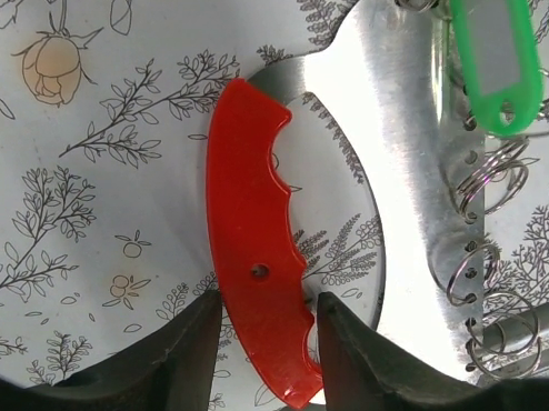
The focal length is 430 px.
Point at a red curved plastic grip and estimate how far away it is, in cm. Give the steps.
Position in the image: (260, 264)
Endpoints: (212, 250), (292, 241)
Apparent size = √((292 − 212)² + (250 − 241)²) = 81 px
Actual size ≈ 2.6 cm
Depth = focal length × actual size ÷ apparent size = 430 × 2.6 ÷ 81 = 13.8 cm
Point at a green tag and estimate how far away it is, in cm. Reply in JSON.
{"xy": [489, 3], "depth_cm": 10.7}
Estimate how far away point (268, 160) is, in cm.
12.9
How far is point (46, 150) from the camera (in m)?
0.13
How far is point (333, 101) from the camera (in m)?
0.13
